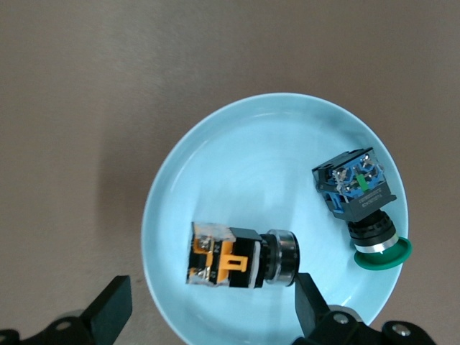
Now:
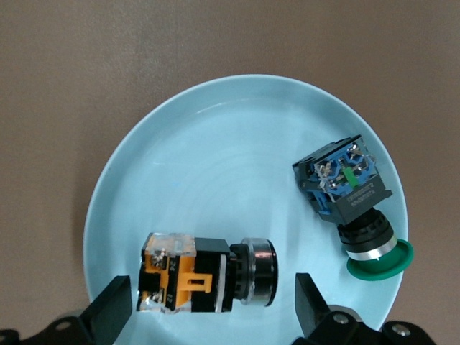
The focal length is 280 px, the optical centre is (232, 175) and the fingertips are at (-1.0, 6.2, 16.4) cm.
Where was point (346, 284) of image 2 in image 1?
[352, 273]
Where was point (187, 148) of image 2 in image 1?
[224, 152]
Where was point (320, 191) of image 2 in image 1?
[335, 193]
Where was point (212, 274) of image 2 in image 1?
[247, 257]
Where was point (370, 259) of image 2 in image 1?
[375, 252]
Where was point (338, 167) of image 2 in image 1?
[353, 174]
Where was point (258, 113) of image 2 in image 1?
[284, 125]
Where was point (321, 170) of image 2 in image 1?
[338, 176]
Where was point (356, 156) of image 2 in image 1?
[368, 165]
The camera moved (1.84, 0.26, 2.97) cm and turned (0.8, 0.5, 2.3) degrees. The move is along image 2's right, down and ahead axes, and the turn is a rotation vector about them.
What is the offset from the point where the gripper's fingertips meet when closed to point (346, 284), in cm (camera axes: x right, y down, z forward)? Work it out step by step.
In image 1: (352, 273)
Lens distortion: small
With the camera's turn undone = (352, 273) rotated by (-0.8, -0.5, -2.3) degrees = (354, 272)
Parallax in y = 272 - 284 = -12 px
Pixels from centre = 272 - 175 = 97 px
Depth = (focal length · move down - pixels from centre · move ahead) / parallax = (280 · 0.26 - 97 · 2.97) / (-12) = (72.8 - 288.09) / (-12) = -215.29 / (-12) = 17.9 cm
Right of the camera ≈ 7.4 cm
Down from the camera ≈ 7.1 cm
From the fingertips = (right, down, depth) - fingertips = (7.4, 7.1, 17.9) - (-1.0, 6.2, 16.4) = (8.4, 0.9, 1.5) cm
Is that point where the fingertips would close? no
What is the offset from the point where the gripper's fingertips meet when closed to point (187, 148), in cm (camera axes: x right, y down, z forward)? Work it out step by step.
In image 1: (224, 152)
Lens distortion: small
With the camera's turn undone = (224, 152) rotated by (-0.8, -0.5, -2.3) degrees = (221, 156)
Parallax in x = 221 - 187 = 34 px
Pixels from centre = 221 - 232 = -11 px
Depth = (focal length · move right - pixels from centre · move ahead) / parallax = (280 · 1.84 - (-11) · 2.97) / 34 = (515.2 - (-32.67)) / 34 = 547.87 / 34 = 16.1 cm
Right of the camera = (x - centre x) · depth / focal length = (187 - 232) · 16.1 / 280 = -2.6 cm
Down from the camera = (y - centre y) · depth / focal length = (148 - 175) · 16.1 / 280 = -1.6 cm
From the fingertips = (right, down, depth) - fingertips = (-2.6, -1.6, 16.1) - (-1.0, 6.2, 16.4) = (-1.6, -7.8, -0.3) cm
Is that point where the fingertips would close? no
